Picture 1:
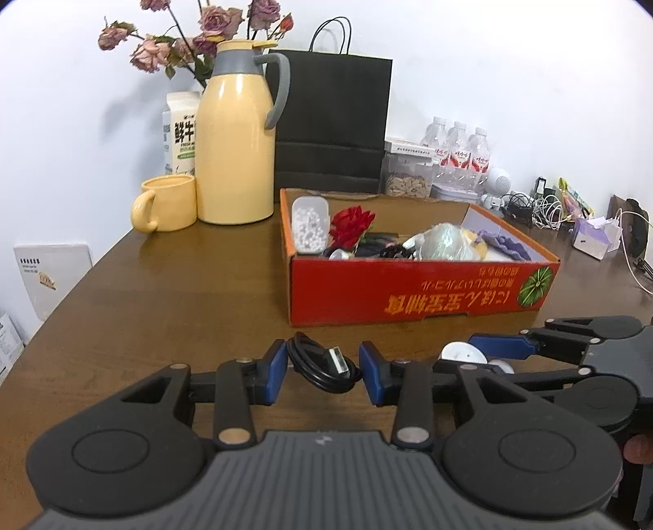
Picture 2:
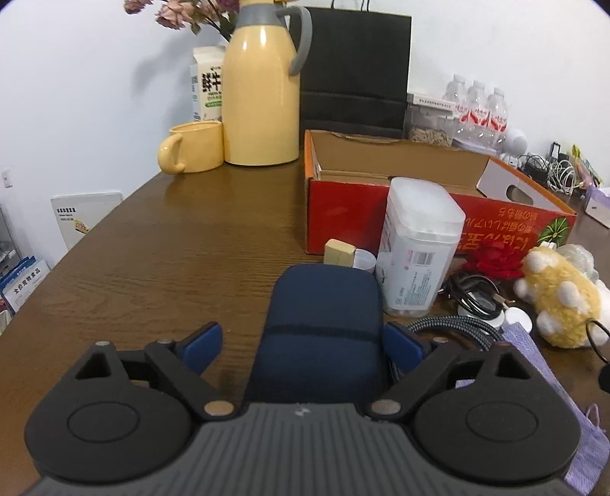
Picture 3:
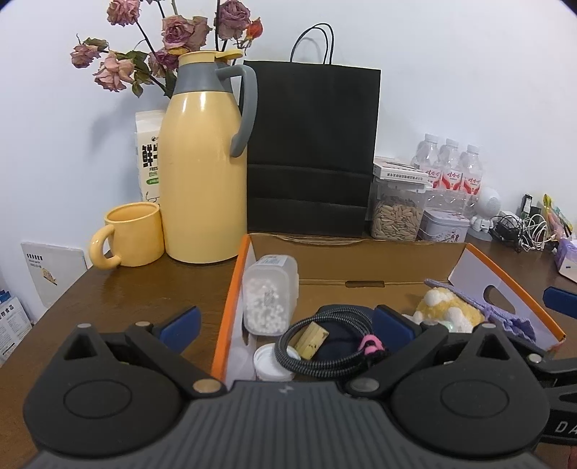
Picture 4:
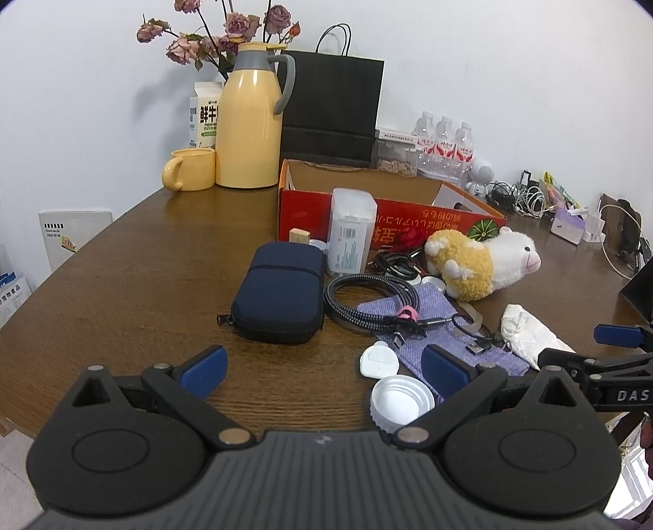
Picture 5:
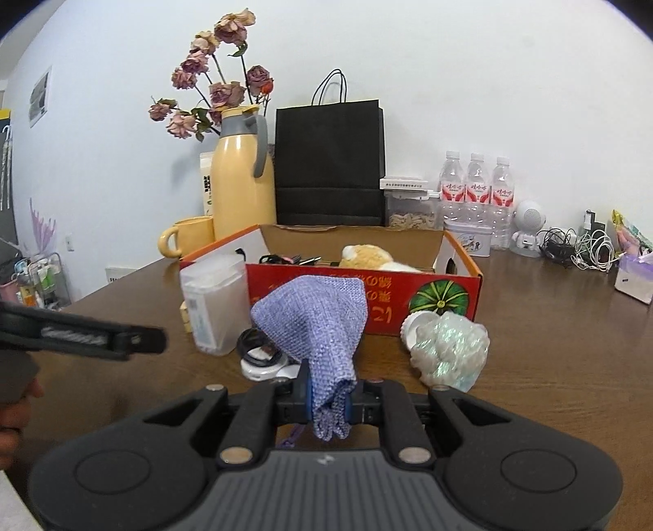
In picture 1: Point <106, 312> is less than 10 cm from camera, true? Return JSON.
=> {"result": false}
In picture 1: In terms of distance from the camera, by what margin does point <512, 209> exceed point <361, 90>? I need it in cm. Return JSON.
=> {"result_cm": 21.2}
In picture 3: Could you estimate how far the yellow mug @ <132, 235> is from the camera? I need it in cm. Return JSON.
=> {"result_cm": 35.0}
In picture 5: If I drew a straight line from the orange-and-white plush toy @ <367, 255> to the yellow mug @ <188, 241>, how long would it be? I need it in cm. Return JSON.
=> {"result_cm": 44.6}
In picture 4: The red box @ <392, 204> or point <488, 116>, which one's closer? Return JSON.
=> {"result": "red box @ <392, 204>"}
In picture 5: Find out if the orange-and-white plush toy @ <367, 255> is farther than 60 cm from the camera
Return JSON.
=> {"result": false}
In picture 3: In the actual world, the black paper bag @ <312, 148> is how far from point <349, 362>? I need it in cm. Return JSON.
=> {"result_cm": 38.5}
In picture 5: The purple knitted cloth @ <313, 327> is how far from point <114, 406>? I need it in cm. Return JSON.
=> {"result_cm": 20.1}
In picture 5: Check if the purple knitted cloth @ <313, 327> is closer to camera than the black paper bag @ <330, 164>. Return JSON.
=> {"result": true}
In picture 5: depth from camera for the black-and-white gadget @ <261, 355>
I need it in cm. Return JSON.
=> {"result_cm": 25.1}
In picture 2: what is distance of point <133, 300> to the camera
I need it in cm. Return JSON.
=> {"result_cm": 20.1}
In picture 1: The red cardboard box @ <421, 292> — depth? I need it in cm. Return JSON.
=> {"result_cm": 27.3}
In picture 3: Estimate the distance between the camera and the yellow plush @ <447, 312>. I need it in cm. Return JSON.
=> {"result_cm": 20.3}
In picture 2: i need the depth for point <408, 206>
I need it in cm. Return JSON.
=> {"result_cm": 16.4}
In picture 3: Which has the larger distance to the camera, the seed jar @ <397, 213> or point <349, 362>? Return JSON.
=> {"result": "seed jar @ <397, 213>"}
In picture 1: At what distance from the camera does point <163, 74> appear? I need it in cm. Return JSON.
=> {"result_cm": 54.6}
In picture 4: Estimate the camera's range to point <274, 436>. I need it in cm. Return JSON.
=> {"result_cm": 5.9}
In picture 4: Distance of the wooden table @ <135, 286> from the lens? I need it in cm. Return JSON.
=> {"result_cm": 26.8}
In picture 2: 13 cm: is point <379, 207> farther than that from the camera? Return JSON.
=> {"result": true}
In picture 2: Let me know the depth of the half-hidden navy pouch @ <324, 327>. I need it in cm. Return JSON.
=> {"result_cm": 15.4}
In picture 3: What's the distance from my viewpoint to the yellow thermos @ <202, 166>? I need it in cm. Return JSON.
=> {"result_cm": 33.9}
